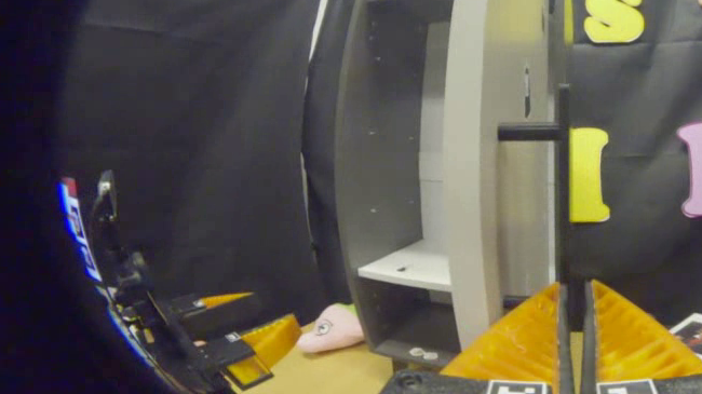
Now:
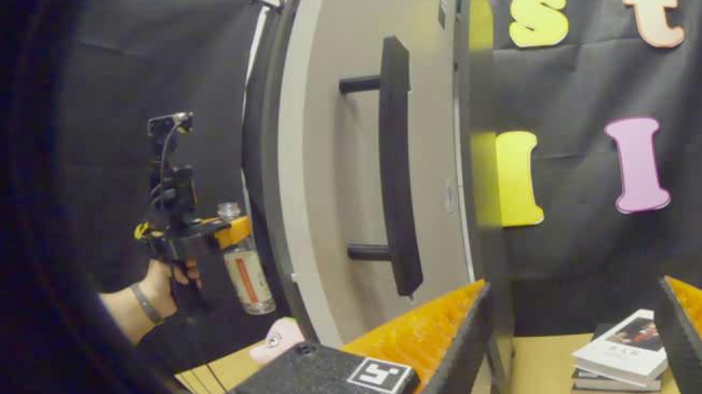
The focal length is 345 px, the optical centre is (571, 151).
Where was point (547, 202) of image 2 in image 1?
[614, 200]
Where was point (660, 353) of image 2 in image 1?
out of view
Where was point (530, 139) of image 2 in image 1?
[602, 137]
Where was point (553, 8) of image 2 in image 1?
[629, 4]
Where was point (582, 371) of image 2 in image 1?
hidden
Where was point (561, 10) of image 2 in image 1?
[636, 7]
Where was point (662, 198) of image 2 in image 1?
out of view
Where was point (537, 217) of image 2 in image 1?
[603, 215]
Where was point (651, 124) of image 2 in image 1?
out of view
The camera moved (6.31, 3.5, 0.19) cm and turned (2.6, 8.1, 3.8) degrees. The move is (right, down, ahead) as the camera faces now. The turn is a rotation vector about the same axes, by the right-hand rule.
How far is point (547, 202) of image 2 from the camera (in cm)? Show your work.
Same point in image 1: (614, 200)
Lens distortion: too large to triangulate
Estimated depth ≈ 90.3 cm
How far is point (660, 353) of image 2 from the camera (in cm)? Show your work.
Same point in image 1: out of view, so can't triangulate
Estimated depth ≈ 51.4 cm
